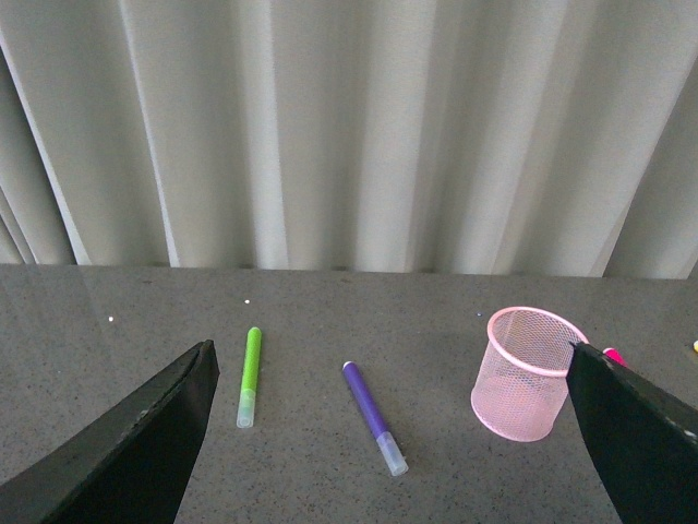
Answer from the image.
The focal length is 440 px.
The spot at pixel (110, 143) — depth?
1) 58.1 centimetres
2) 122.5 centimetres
1)
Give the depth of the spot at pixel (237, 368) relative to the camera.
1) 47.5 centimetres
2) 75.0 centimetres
1)
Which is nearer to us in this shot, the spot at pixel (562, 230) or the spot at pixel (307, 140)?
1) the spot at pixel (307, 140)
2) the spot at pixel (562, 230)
1)
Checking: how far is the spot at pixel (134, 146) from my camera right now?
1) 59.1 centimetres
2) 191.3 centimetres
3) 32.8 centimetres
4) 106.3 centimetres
1)
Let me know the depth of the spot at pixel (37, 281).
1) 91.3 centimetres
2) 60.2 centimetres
2)
